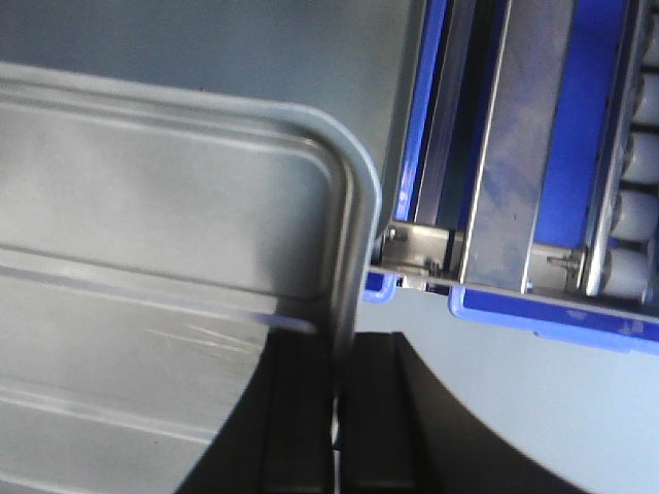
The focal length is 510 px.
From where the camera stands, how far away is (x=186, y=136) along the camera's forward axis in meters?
0.126

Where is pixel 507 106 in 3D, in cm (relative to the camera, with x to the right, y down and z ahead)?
(9.5, -6.6, 27.4)

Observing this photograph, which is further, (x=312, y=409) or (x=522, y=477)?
(x=312, y=409)

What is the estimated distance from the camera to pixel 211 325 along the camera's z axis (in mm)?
144

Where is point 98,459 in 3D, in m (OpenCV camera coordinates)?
(-0.078, 0.078, 0.173)

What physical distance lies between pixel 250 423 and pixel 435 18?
25.2cm

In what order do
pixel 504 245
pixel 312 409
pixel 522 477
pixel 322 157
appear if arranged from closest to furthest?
pixel 522 477 < pixel 312 409 < pixel 322 157 < pixel 504 245

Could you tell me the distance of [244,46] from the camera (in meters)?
0.301

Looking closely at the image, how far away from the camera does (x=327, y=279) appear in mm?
126

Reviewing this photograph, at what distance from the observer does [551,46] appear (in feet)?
0.898

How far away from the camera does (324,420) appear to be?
0.081m

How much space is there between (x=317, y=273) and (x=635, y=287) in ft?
0.763

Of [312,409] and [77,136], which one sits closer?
[312,409]

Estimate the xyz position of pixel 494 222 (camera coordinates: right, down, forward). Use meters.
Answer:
(0.089, -0.004, 0.275)

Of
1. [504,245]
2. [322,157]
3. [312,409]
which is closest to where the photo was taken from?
[312,409]

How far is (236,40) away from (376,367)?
254mm

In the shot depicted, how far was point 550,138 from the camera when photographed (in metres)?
0.275

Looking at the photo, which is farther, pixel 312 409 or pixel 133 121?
pixel 133 121

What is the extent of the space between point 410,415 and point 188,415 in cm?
10.1

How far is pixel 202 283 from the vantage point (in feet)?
0.449

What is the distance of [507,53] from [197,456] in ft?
0.795

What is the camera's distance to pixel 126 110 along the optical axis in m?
0.127
